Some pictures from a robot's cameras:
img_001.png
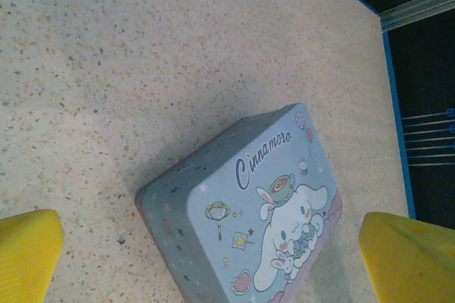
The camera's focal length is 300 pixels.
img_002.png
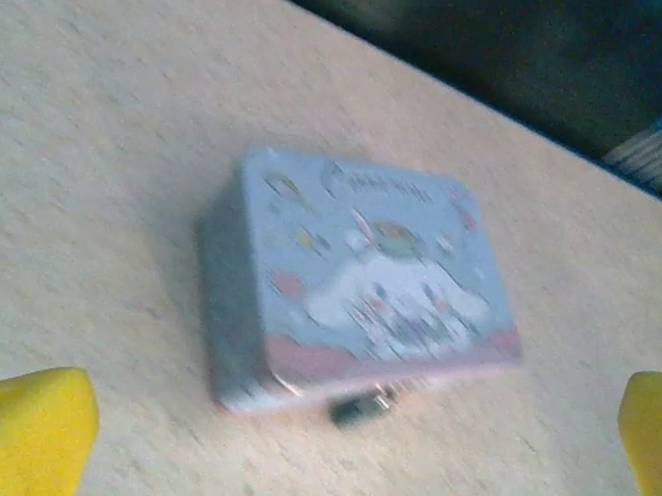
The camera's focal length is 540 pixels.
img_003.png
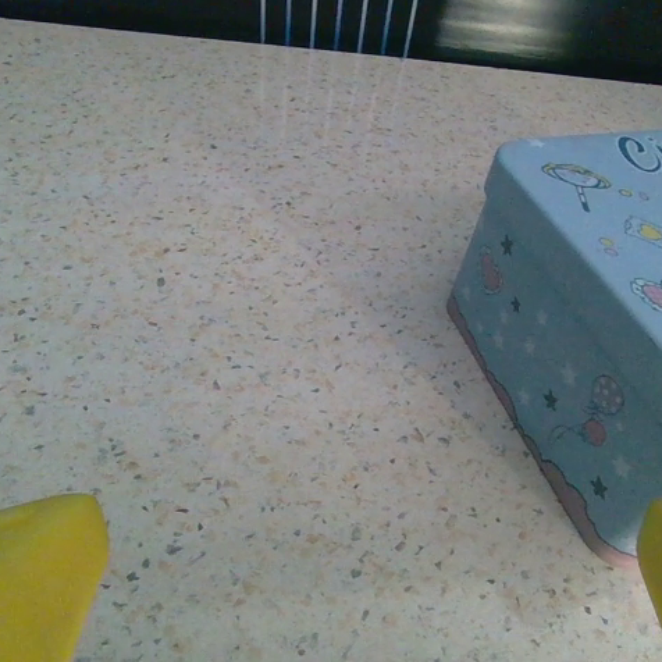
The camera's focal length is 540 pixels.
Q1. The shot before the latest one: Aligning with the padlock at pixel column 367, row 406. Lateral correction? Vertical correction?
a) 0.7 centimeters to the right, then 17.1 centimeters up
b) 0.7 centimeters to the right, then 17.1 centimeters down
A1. b

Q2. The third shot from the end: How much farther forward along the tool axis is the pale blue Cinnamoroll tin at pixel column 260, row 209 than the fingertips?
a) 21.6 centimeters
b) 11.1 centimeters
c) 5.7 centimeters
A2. b

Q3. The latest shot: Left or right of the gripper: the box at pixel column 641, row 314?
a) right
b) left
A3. a

